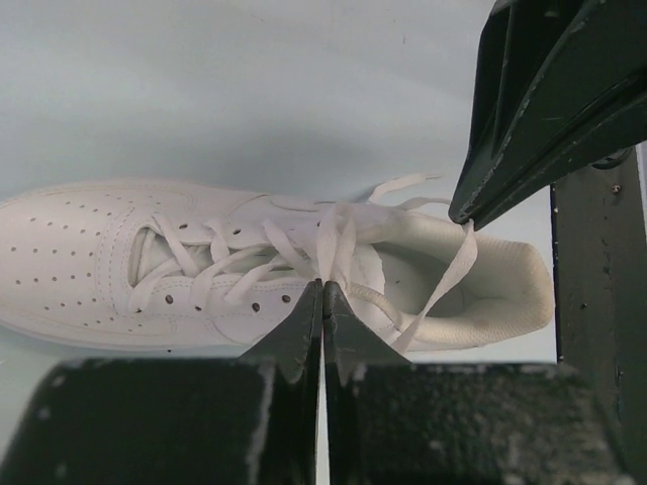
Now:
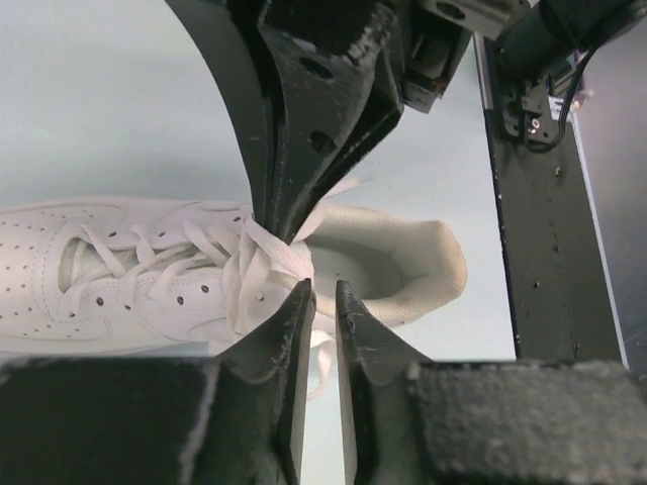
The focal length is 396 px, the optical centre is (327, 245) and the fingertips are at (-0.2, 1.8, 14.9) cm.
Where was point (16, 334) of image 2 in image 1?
[76, 324]
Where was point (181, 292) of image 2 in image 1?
[258, 299]
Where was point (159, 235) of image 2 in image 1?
[234, 233]
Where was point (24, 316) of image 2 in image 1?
[87, 307]
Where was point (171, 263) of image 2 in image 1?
[250, 266]
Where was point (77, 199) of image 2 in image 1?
[143, 181]
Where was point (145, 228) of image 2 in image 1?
[219, 223]
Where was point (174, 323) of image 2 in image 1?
[243, 329]
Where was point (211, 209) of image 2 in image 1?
[287, 207]
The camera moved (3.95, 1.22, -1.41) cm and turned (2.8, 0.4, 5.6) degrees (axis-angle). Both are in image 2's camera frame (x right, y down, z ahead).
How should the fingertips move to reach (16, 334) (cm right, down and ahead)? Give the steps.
Match in image 1: (76, 324)
Lens distortion: small
Without the rotation = (76, 324) rotated by (-2.8, -0.4, -5.6) degrees = (79, 370)
Disparity in x = 79 − 16 = 63 px
Pixels from centre = 79 − 327 = -248 px
Depth = (focal length × move right − pixels from centre × move ahead) ÷ disparity = (396 × 3.95 − (-248) × (-1.41)) ÷ 63 = (1564.2 − 349.68) ÷ 63 = 1214.52 ÷ 63 = 19.3 cm
Right of the camera = (x − centre x) × depth ÷ focal length = (16 − 327) × 19.3 ÷ 396 = -15.2 cm
Down from the camera = (y − centre y) × depth ÷ focal length = (334 − 245) × 19.3 ÷ 396 = 4.3 cm
From the fingertips = (right, down, depth) − fingertips = (-15.2, 4.3, 19.3) − (-0.2, 1.8, 14.9) = (-15.0, 2.5, 4.4) cm
Between the fingers? no
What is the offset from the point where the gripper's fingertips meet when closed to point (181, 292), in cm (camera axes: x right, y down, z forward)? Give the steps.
Match in image 1: (258, 299)
Lens distortion: small
Without the rotation = (258, 299) rotated by (-2.8, -0.4, -5.6) degrees = (261, 326)
Disparity in x = 261 − 181 = 80 px
Pixels from centre = 261 − 327 = -66 px
Depth = (focal length × move right − pixels from centre × move ahead) ÷ disparity = (396 × 3.95 − (-66) × (-1.41)) ÷ 80 = (1564.2 − 93.06) ÷ 80 = 1471.14 ÷ 80 = 18.4 cm
Right of the camera = (x − centre x) × depth ÷ focal length = (181 − 327) × 18.4 ÷ 396 = -6.8 cm
Down from the camera = (y − centre y) × depth ÷ focal length = (292 − 245) × 18.4 ÷ 396 = 2.2 cm
From the fingertips = (right, down, depth) − fingertips = (-6.8, 2.2, 18.4) − (-0.2, 1.8, 14.9) = (-6.6, 0.4, 3.5) cm
Between the fingers? no
